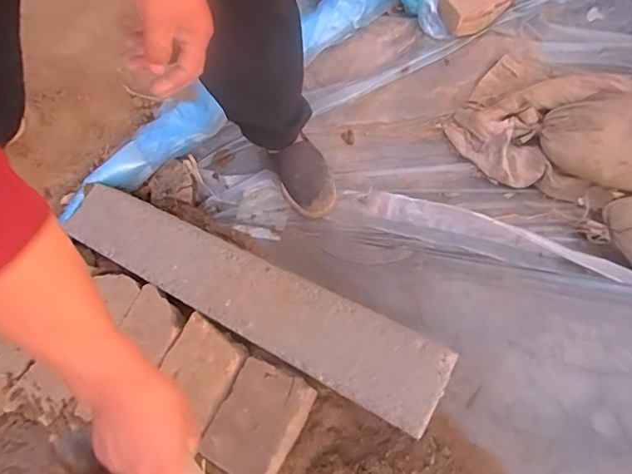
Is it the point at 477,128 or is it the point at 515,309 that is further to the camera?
the point at 477,128

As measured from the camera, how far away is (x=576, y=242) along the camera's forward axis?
82.3 centimetres

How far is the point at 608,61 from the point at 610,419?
77.1 cm

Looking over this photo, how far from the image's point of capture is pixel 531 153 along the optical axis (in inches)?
36.86

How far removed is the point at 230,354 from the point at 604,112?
0.822 m

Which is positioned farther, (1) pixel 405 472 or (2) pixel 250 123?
(2) pixel 250 123

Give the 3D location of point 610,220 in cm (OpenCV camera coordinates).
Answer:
(51.5, -2.8, 82.0)

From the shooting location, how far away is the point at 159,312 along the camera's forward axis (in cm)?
80.7

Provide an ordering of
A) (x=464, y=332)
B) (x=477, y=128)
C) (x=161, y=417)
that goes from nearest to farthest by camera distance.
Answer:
(x=161, y=417), (x=464, y=332), (x=477, y=128)

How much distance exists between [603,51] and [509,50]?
0.221 metres

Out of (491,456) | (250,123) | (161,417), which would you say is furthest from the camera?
(250,123)

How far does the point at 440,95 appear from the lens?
40.09 inches

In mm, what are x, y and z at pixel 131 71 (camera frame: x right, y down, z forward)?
(-382, -345, 1024)

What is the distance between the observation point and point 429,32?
1031mm

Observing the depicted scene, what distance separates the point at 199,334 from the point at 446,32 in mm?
791

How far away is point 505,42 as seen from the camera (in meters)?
1.020

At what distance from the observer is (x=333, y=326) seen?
69.1 cm

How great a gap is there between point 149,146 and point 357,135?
425 millimetres

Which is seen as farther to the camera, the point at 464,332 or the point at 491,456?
the point at 464,332

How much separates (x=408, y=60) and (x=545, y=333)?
25.09 inches

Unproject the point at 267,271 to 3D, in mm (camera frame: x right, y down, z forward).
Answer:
(-77, 55, 772)

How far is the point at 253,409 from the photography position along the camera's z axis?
0.691 m

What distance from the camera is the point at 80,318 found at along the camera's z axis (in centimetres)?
40.1
